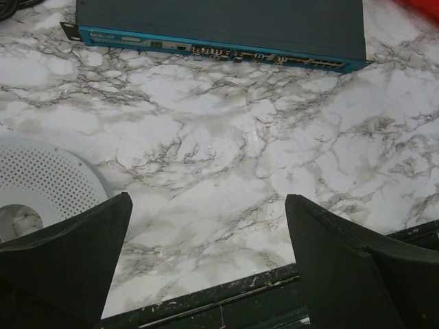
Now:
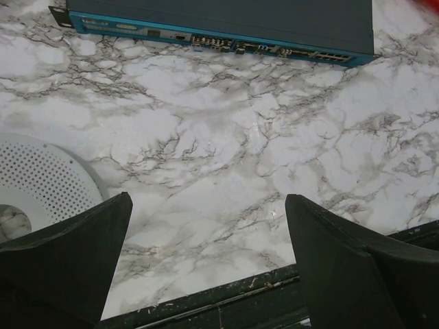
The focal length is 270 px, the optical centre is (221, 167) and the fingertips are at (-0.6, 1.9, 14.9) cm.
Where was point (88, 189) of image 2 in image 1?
[96, 190]
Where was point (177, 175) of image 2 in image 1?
[179, 177]
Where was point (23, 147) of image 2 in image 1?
[36, 150]
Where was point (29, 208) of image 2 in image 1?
[41, 208]
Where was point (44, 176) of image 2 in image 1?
[55, 178]
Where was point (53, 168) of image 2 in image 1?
[63, 171]
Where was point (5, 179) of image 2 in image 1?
[19, 181]
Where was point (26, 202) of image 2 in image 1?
[38, 202]
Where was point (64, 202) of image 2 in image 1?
[73, 202]
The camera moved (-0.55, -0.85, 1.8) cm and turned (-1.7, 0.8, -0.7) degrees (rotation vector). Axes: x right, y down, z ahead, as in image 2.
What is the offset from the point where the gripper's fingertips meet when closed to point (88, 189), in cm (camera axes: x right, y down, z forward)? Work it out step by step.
In image 1: (96, 190)
Lens distortion: small
Corrected for the turn = (96, 190) rotated by (1.7, -0.8, 0.7) degrees = (91, 181)
Shift in y = 181 − 189 = -8 px, too small to triangulate
Depth ≈ 29.0 cm
Right of the camera = (x − centre x) × depth / focal length = (88 − 221) × 29.0 / 270 = -14.3 cm
Down from the camera = (y − centre y) × depth / focal length = (189 − 167) × 29.0 / 270 = 2.4 cm
From the fingertips = (right, down, depth) − fingertips = (-14.3, 2.4, 29.0) − (-0.6, 1.9, 14.9) = (-13.7, 0.5, 14.1) cm
Between the fingers? no
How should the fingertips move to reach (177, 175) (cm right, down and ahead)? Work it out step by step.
In image 1: (179, 177)
Lens distortion: small
Corrected for the turn = (179, 177) rotated by (1.7, -0.8, 0.7) degrees = (175, 168)
Shift in y = 168 − 175 = -7 px, too small to triangulate
Depth ≈ 38.1 cm
Right of the camera = (x − centre x) × depth / focal length = (177 − 221) × 38.1 / 270 = -6.2 cm
Down from the camera = (y − centre y) × depth / focal length = (175 − 167) × 38.1 / 270 = 1.1 cm
From the fingertips = (right, down, depth) − fingertips = (-6.2, 1.1, 38.1) − (-0.6, 1.9, 14.9) = (-5.6, -0.8, 23.2) cm
Between the fingers? no
